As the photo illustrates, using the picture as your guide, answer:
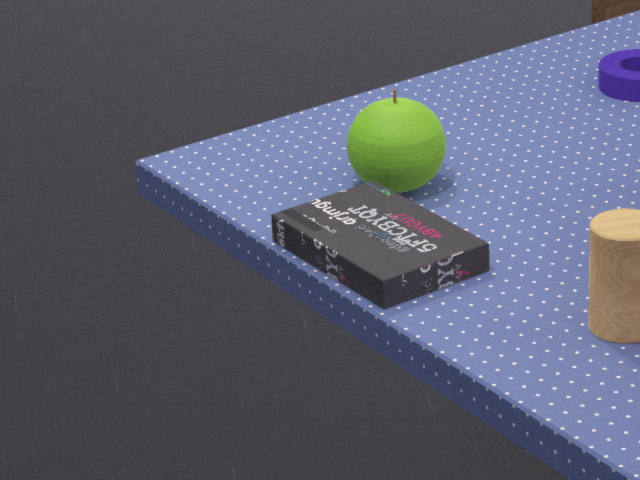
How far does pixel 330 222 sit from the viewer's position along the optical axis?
1.531 metres

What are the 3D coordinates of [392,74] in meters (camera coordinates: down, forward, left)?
(-0.316, 4.279, -0.138)

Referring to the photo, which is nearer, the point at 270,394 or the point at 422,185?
the point at 422,185

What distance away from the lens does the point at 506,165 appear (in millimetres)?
1656

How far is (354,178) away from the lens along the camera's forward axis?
1.647 meters

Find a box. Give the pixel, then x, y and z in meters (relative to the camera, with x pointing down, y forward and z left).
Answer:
[380, 244], at (0.003, 1.497, -0.040)

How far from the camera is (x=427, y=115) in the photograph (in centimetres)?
159.8

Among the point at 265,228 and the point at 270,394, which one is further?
the point at 270,394

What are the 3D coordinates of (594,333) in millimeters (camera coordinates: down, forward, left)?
(59, 1415, -173)

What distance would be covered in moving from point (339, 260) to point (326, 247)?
16mm

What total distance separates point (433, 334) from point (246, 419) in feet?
5.687

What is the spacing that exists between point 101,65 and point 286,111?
45.5 cm

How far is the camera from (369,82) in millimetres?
4247

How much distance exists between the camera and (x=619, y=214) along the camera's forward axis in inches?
55.27

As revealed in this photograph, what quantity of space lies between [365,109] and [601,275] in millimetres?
284

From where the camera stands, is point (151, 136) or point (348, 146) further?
point (151, 136)

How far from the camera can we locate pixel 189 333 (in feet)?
11.079

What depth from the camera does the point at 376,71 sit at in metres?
4.296
